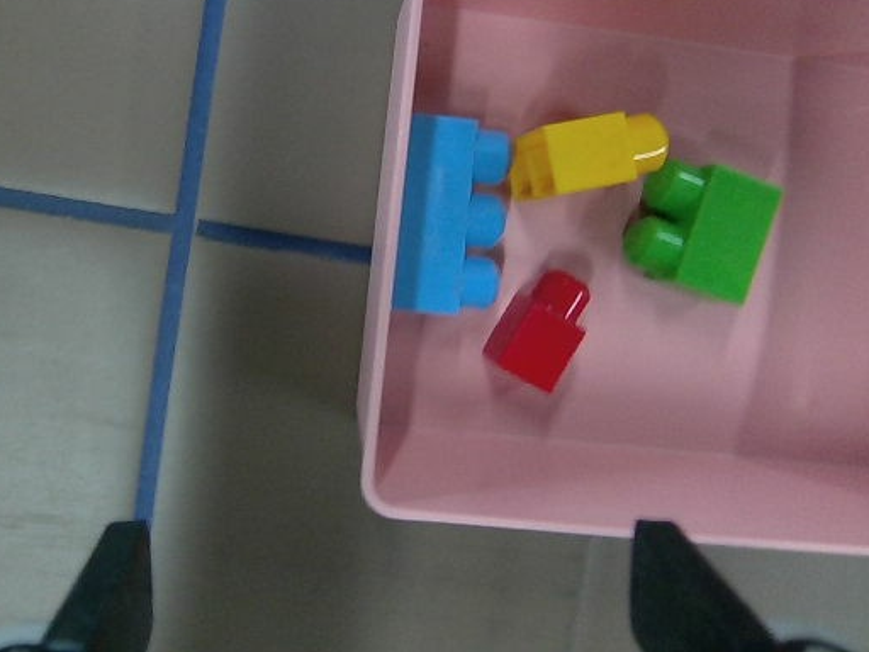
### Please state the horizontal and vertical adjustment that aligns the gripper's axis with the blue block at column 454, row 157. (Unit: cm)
Aligning the claw with the blue block at column 454, row 157 in the gripper's own frame takes 4.1 cm right and 7.7 cm up.

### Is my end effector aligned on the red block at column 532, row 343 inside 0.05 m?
No

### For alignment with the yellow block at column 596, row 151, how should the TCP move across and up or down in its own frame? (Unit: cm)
It's 10.5 cm right and 7.9 cm up in the gripper's frame.

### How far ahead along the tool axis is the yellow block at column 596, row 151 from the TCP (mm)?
210 mm forward.

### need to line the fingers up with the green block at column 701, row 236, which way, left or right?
Pretty sure it's right.

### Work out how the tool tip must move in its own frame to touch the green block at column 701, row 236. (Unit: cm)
Measured from the fingertips in the gripper's frame, the green block at column 701, row 236 lies 16.2 cm right, 3.8 cm up and 22.6 cm forward.

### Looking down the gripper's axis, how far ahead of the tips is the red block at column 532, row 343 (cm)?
22.1 cm or so.

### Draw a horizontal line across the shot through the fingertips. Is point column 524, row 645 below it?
Yes.

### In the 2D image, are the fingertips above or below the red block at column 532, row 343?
In the 2D image, the fingertips are below the red block at column 532, row 343.

